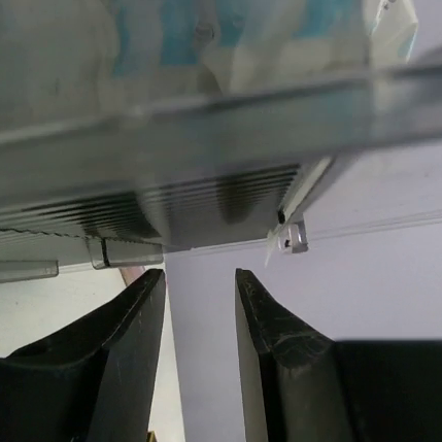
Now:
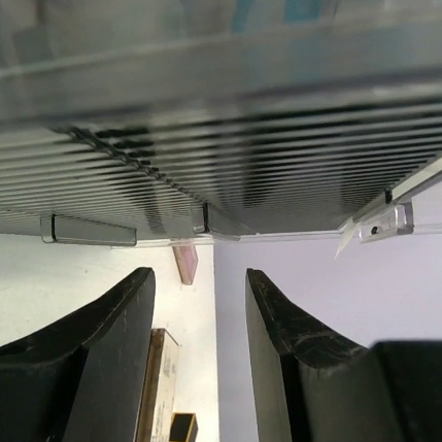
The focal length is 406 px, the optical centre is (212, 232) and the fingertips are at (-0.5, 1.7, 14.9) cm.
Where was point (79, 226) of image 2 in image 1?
out of view
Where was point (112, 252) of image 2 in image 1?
[36, 284]
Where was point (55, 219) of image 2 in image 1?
out of view
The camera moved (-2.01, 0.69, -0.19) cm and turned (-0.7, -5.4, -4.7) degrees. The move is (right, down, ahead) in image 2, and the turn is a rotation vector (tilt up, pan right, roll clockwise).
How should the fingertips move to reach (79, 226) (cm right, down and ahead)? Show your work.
Match in image 1: out of view, so can't triangulate
Estimated depth ~ 14.5 cm
Right of the camera = (x - centre x) * depth / focal length = (79 - 212) * 14.5 / 406 = -4.8 cm
Down from the camera = (y - centre y) * depth / focal length = (226 - 232) * 14.5 / 406 = -0.2 cm
Offset = (right, down, depth) - fingertips = (-4.8, -0.2, 14.5) - (-0.5, 1.7, 14.9) = (-4.3, -1.9, -0.4) cm
Would closing now pinch that exact spot? maybe
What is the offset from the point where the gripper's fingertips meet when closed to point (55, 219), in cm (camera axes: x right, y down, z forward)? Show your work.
Match in image 1: out of view, so can't triangulate
Estimated depth ~ 13.4 cm
Right of the camera = (x - centre x) * depth / focal length = (55 - 212) * 13.4 / 406 = -5.2 cm
Down from the camera = (y - centre y) * depth / focal length = (219 - 232) * 13.4 / 406 = -0.4 cm
Offset = (right, down, depth) - fingertips = (-5.2, -0.4, 13.4) - (-0.5, 1.7, 14.9) = (-4.7, -2.1, -1.5) cm
Would closing now pinch that exact spot? no
